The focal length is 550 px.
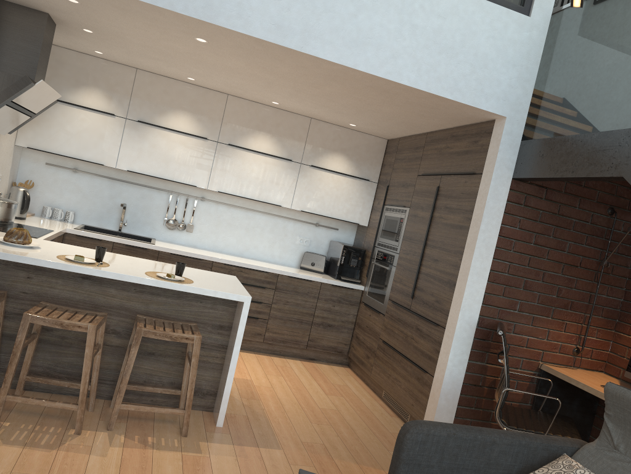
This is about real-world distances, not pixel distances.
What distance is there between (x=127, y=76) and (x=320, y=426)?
11.6 ft

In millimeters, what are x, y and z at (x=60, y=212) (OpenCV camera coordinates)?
(-2436, -238, 5212)

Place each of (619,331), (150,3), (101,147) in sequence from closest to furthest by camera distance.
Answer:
(150,3)
(619,331)
(101,147)

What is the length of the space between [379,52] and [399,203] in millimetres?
1927

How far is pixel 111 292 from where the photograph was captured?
3.42m

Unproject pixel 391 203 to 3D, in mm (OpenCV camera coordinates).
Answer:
(746, -323, 5357)

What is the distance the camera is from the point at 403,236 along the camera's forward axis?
494 centimetres

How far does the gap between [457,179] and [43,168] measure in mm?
3836

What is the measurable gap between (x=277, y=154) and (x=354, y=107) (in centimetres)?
115

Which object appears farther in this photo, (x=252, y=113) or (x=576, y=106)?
(x=252, y=113)

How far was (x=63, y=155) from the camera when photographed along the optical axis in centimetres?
495

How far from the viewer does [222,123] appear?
5.32 metres

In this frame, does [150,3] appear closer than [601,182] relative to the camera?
Yes

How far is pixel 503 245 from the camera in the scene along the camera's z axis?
389 centimetres

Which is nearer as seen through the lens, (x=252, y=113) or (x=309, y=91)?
(x=309, y=91)

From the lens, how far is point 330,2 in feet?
11.1

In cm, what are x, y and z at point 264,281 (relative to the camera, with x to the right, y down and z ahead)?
(-50, 43, 530)

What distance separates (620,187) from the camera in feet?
13.5

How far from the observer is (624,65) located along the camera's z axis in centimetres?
313

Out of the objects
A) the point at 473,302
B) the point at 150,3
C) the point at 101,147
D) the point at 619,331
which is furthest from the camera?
the point at 101,147

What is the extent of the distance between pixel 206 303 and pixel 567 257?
264 centimetres

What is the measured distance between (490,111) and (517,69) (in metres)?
0.36

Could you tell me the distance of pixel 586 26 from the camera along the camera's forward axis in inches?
138
